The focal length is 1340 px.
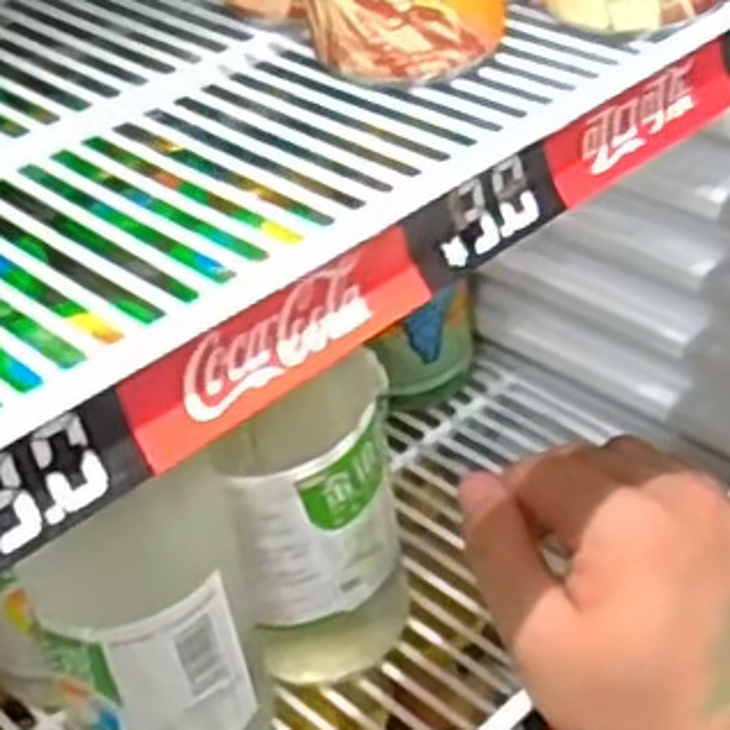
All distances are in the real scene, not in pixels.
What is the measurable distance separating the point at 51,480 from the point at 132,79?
0.581 feet

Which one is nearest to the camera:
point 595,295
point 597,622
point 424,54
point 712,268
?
point 424,54

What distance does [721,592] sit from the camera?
0.430 m

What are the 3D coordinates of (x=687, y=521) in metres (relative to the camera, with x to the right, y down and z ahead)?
(0.104, 0.050, 0.431)

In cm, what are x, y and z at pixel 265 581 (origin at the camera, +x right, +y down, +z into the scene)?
(-3.1, 6.8, 43.9)

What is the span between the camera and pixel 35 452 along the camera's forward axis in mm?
261

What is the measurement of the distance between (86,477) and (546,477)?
0.738 feet

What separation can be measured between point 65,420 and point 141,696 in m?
0.169

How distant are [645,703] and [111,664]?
0.162 metres

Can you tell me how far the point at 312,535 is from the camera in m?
0.435

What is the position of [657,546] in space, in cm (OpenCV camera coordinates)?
(9.3, 5.7, 42.4)

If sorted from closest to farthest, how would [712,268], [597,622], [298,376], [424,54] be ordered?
[298,376]
[424,54]
[597,622]
[712,268]

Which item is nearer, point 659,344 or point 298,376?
point 298,376

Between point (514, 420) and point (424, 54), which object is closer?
point (424, 54)

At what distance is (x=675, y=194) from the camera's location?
0.473 m

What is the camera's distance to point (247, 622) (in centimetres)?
44.2

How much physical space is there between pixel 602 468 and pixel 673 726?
86 mm

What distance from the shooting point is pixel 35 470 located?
0.857 feet

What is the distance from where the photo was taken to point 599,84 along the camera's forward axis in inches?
13.99

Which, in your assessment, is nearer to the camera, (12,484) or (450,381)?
(12,484)

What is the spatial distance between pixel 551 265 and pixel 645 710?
7.81 inches

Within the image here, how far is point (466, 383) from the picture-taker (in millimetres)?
594

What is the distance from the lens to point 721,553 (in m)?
0.435
